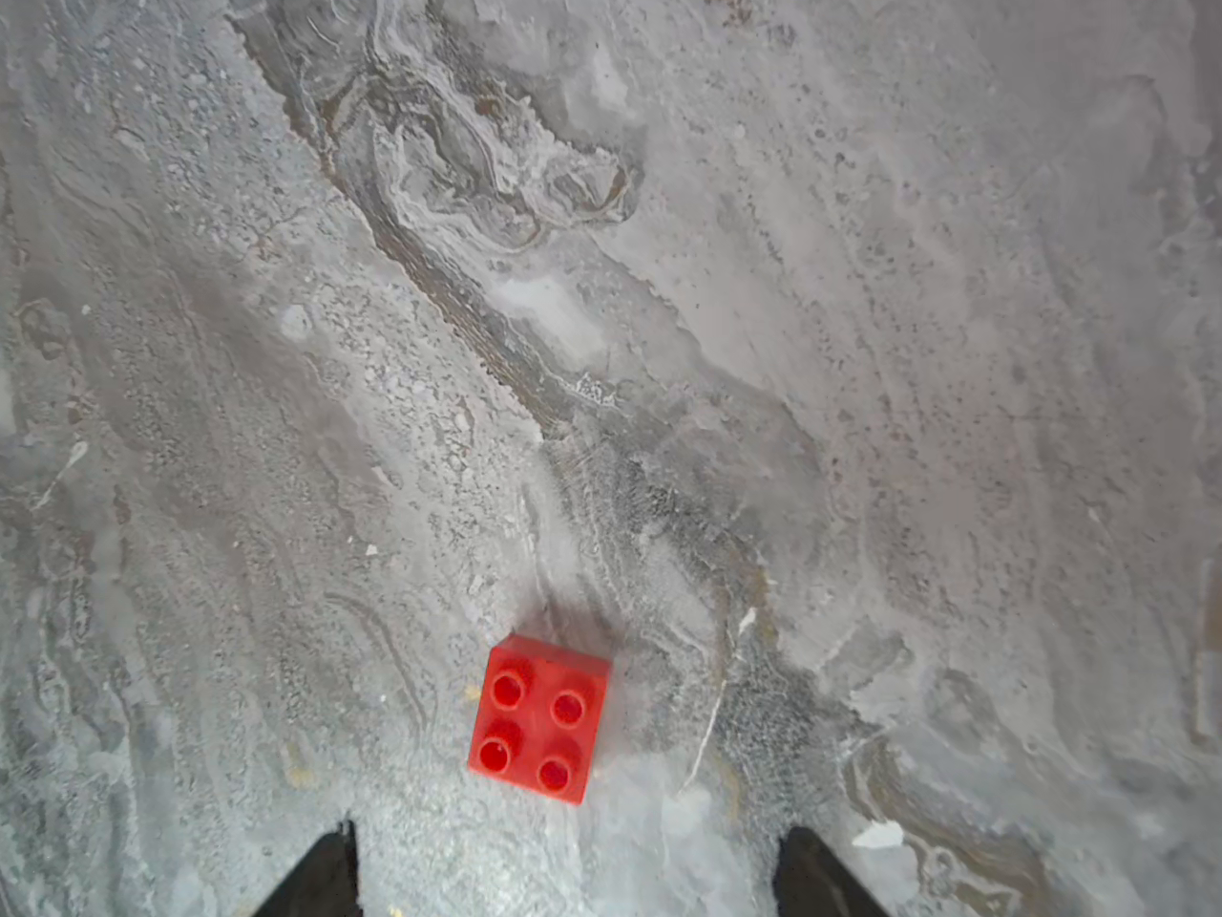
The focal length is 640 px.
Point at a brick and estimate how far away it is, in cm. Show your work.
Position in the image: (539, 718)
Opposite edges: (479, 706), (597, 730)
Size in the image = √((597 − 479)² + (730 − 706)²) = 120 px
True size ≈ 3.1 cm
Distance from the camera = focal length × true size ÷ size in the image = 640 × 3.1 ÷ 120 = 16.5 cm
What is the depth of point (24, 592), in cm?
21.4
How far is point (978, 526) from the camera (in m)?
0.165
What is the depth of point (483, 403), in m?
0.187
